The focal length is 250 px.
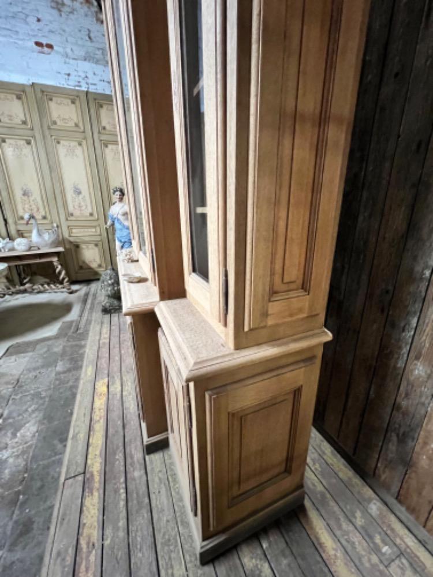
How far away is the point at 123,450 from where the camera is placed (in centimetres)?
136

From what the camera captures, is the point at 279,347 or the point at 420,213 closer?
the point at 279,347

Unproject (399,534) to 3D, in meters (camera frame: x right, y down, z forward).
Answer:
(0.74, 1.00, 1.00)

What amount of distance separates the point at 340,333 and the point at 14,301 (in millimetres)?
4358

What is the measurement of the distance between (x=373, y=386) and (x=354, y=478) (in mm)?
516

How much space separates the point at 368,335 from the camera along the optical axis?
109 centimetres

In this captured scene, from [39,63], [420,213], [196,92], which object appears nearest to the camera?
[196,92]

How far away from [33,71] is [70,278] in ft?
9.77

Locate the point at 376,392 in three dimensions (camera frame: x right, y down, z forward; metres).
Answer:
(0.70, 0.46, 1.09)

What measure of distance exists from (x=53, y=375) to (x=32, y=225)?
2963mm

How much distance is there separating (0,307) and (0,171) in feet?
6.47

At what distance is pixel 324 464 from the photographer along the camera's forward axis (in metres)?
1.29

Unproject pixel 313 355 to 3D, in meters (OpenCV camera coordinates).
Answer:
(0.32, 0.22, 0.83)

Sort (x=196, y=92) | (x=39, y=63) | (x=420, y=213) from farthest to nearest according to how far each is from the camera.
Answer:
(x=39, y=63) > (x=420, y=213) > (x=196, y=92)

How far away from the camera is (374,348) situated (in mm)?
1067

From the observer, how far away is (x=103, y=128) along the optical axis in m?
3.90

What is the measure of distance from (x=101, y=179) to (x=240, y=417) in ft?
14.5

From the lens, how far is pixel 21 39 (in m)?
2.93

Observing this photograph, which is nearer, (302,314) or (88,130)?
(302,314)

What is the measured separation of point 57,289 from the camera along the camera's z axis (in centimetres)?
397

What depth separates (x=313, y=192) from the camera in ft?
2.06

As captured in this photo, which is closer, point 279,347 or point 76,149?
point 279,347

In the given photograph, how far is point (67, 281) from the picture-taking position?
400 centimetres
